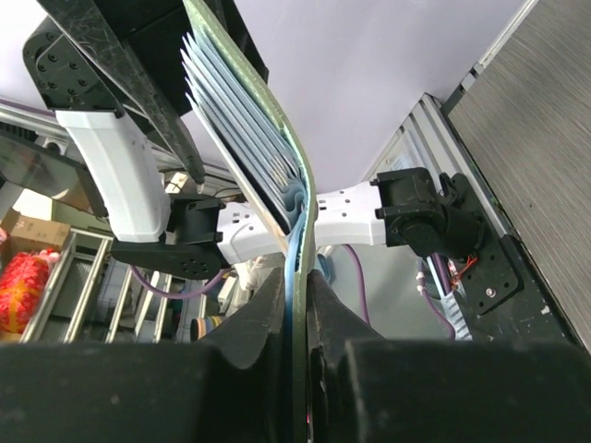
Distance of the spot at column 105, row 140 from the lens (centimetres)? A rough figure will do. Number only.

35

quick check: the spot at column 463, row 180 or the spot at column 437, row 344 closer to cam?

spot at column 437, row 344

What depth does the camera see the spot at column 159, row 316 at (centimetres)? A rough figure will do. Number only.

376

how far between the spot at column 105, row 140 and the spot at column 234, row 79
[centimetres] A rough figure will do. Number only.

28

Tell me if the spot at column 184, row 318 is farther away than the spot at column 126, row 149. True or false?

true

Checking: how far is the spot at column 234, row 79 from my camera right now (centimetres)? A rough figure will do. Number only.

12

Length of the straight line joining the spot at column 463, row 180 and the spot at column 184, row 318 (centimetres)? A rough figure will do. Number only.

388

